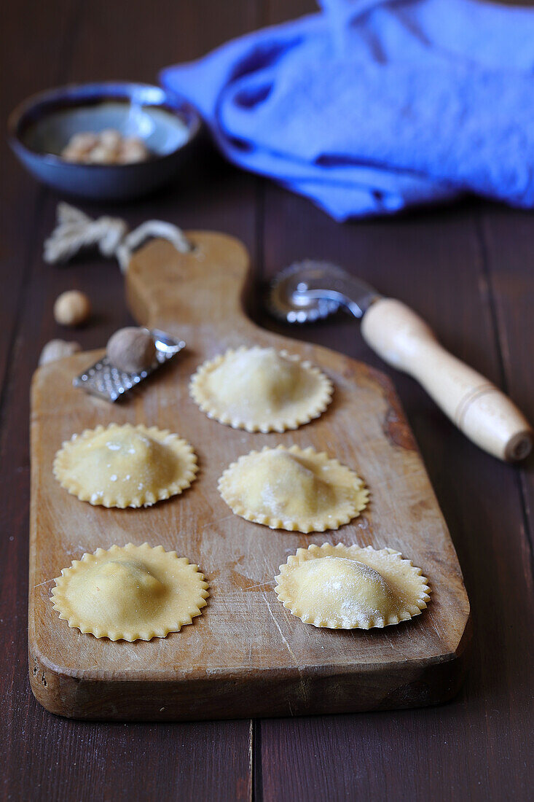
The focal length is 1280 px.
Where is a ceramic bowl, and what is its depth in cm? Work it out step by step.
Pixel: (97, 115)
Edge pixels: (9, 138), (197, 133)
Apparent size = √((197 − 9)² + (138 − 133)²) = 188 px
Actual size ≈ 11.9 cm
Depth = focal length × actual size / apparent size = 1280 × 11.9 / 188 = 81.0 cm
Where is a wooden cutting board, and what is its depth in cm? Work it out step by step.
Pixel: (229, 544)
Edge pixels: (132, 259), (325, 709)
Apparent size = √((325 − 132)² + (709 − 259)²) = 490 px
Actual size ≈ 20.5 cm
Depth = focal length × actual size / apparent size = 1280 × 20.5 / 490 = 53.6 cm
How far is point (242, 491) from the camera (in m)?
0.56
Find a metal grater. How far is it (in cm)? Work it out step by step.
Pixel: (121, 380)
Edge pixels: (85, 391), (183, 341)
Apparent size = √((183 − 85)² + (391 − 341)²) = 110 px
Actual size ≈ 5.3 cm
Depth = focal length × actual size / apparent size = 1280 × 5.3 / 110 = 61.7 cm
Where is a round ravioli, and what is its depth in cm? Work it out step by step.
Pixel: (130, 593)
Edge pixels: (51, 596), (207, 590)
Apparent size = √((207 − 51)² + (596 − 590)²) = 156 px
Actual size ≈ 6.2 cm
Depth = focal length × actual size / apparent size = 1280 × 6.2 / 156 = 50.9 cm
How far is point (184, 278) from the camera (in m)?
0.69
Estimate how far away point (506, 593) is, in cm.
55.4
